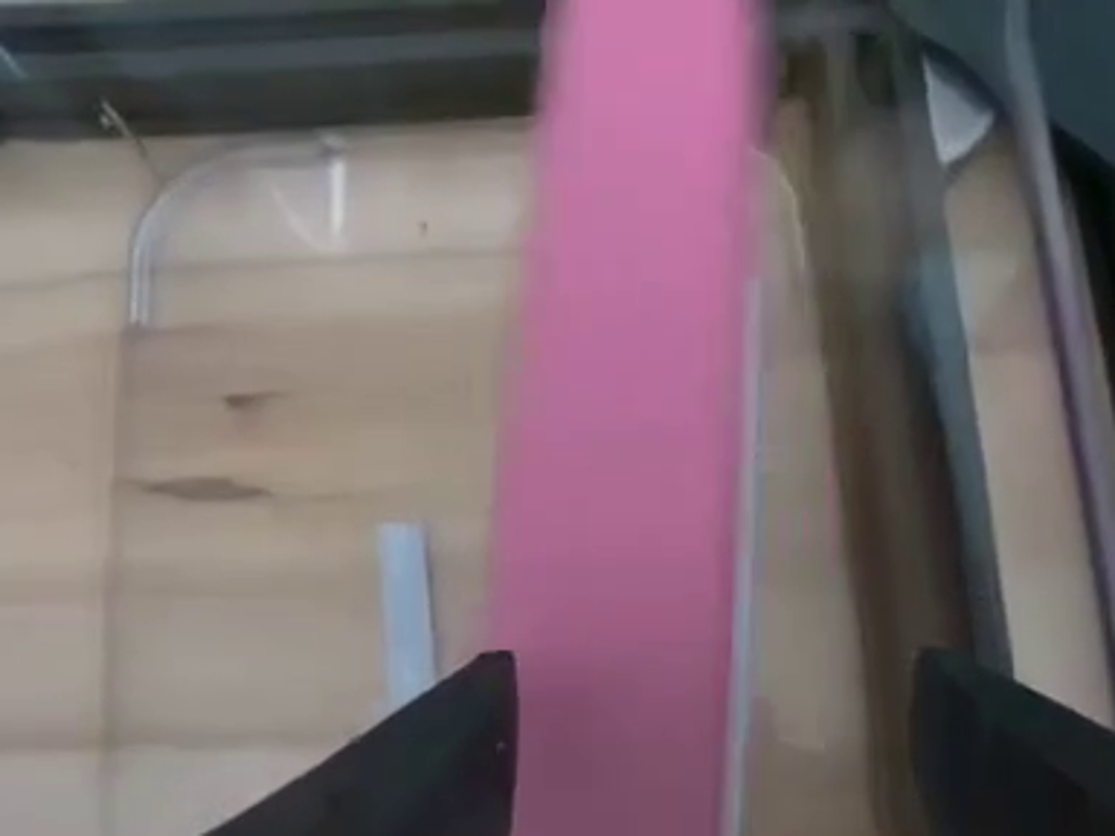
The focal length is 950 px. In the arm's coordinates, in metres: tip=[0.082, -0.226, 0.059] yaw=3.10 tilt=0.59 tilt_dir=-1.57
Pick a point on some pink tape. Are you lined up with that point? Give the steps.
Pink tape: pixel (625, 494)
Spot straight below the gripper: (716, 694)
Offset right in the image ≈ -0.012 m
Offset up in the image ≈ 0.026 m
Image right, in the arm's axes = (cos(yaw), sin(yaw)) = (cos(3.10), sin(3.10)) = (-0.999, 0.042)
Image up, in the arm's axes = (-sin(yaw), cos(yaw)) = (-0.042, -0.999)
Move = offset right × image right + offset up × image up = -0.012 × (-0.999, 0.042) + 0.026 × (-0.042, -0.999) = (0.011, -0.026) m
Goal = tip + move = (0.082, -0.226) + (0.011, -0.026) = (0.093, -0.252) m
Length of the move = √(0.011² + (-0.026)²) = 0.028 m
Lined up (within 0.02 m)? 0.028 ≥ 0.02, so no
